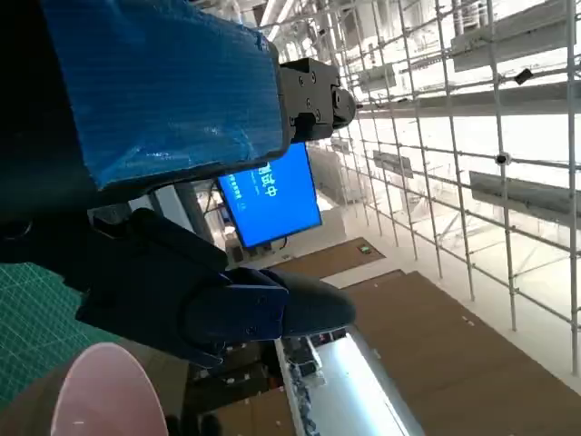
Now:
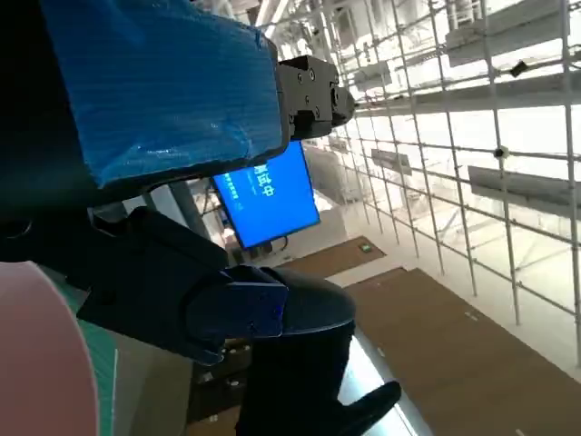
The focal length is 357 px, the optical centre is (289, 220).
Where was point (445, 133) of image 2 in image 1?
[447, 137]
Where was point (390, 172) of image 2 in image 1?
[391, 174]
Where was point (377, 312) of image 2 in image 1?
[374, 313]
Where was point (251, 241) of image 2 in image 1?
[251, 240]
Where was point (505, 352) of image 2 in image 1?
[500, 358]
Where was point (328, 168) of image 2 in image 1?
[329, 168]
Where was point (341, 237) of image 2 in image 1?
[341, 238]
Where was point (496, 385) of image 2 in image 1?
[490, 390]
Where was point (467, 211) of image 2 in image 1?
[467, 216]
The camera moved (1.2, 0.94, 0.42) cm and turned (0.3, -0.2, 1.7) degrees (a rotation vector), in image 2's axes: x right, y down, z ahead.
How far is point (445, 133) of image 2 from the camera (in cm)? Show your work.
In image 1: (447, 137)
Lens distortion: small
With the camera's turn undone = (447, 137) rotated by (-0.3, 0.2, -1.7) degrees = (446, 134)
Parallax in x = 446 - 445 = 1 px, too small to triangulate
Estimated depth: about 335.1 cm
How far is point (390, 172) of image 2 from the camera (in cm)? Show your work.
In image 1: (391, 174)
Lens distortion: small
With the camera's turn undone = (391, 174) rotated by (-0.3, 0.2, -1.7) degrees = (391, 173)
Parallax in x = 391 - 390 = 1 px, too small to triangulate
Estimated depth: about 450.0 cm
